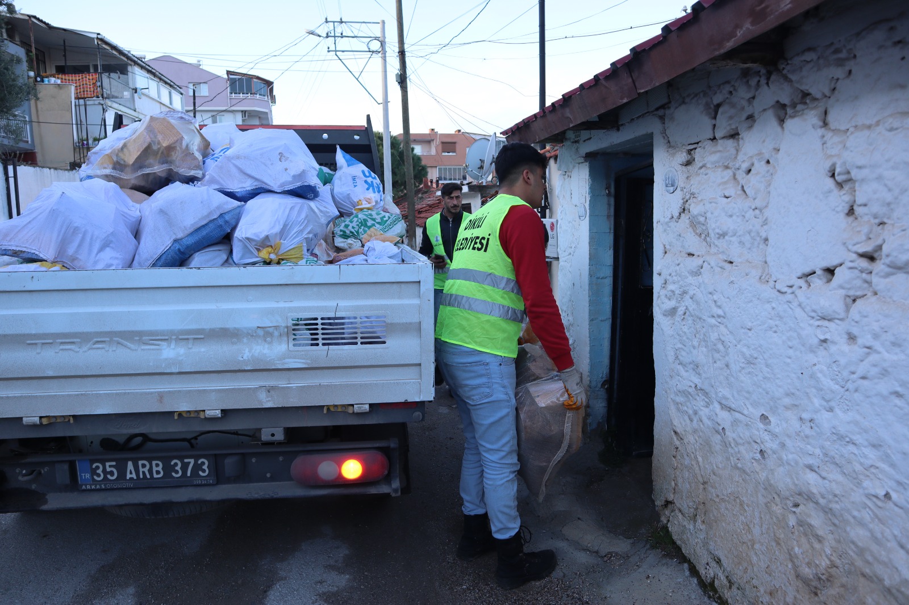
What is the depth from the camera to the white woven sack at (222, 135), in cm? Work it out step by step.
Edge pixels: (210, 147), (240, 131)
Physical size parallel to the image plane ~ 25.0 cm
Apparent size = sqrt((240 - 210)**2 + (147 - 131)**2) = 34 px
Focal length ~ 620 px
Depth = focal length * physical size / apparent size = 620 * 25.0 / 34 = 455.9 cm
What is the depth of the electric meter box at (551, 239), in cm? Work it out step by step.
Edge pixels: (549, 218), (551, 260)
Physical size parallel to the image plane ~ 38.9 cm
Apparent size = sqrt((551 - 549)**2 + (260 - 218)**2) = 42 px
Depth = focal length * physical size / apparent size = 620 * 38.9 / 42 = 574.2 cm
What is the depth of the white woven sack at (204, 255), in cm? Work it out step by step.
Edge pixels: (181, 265), (231, 244)
Physical size parallel to the image plane ~ 26.7 cm
Apparent size = sqrt((231 - 181)**2 + (265 - 244)**2) = 54 px
Depth = focal length * physical size / apparent size = 620 * 26.7 / 54 = 306.6 cm
